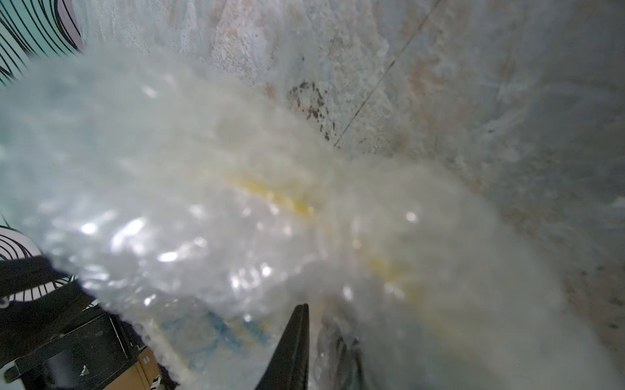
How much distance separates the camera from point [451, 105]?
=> ~2.7 inches
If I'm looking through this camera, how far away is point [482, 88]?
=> ~2.5 inches
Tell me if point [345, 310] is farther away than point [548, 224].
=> yes
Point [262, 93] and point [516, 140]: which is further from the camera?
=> point [262, 93]
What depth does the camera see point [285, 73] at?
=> ~4.1 inches
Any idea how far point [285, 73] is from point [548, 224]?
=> ~4.4 inches
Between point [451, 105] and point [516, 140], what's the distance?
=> ~0.8 inches
